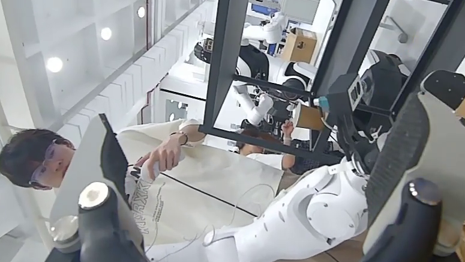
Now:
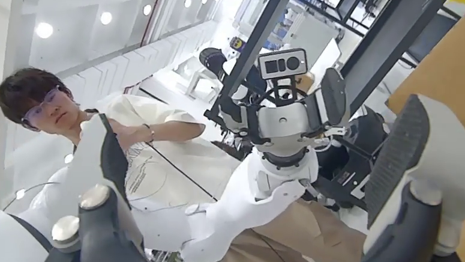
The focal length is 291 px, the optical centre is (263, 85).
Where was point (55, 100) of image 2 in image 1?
[56, 154]
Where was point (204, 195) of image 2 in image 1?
[227, 201]
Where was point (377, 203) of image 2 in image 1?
on the gripper
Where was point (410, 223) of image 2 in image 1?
on the gripper
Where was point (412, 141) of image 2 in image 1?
on the gripper
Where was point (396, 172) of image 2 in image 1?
on the gripper
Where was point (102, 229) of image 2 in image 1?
on the gripper
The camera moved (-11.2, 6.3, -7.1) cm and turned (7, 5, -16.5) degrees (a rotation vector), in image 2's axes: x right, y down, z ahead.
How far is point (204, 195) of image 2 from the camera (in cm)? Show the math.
Same point in image 1: (227, 201)
Lens distortion: small
With the camera's turn undone = (227, 201) rotated by (-7, -5, 16.5) degrees = (159, 227)
Shift in x = 159 - 204 = -45 px
Pixels from centre = 159 - 263 = -104 px
Depth = (focal length · move right - pixels from centre · move ahead) / shift = (291 · (-11.2) - (-104) · (-7.1)) / (-45) = (-3259.2 - 738.4) / (-45) = -3997.6 / (-45) = 88.8 cm
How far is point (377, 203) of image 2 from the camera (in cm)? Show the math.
Same point in image 1: it moves with the camera, so can't triangulate
Depth by eye ≈ 8.9 cm
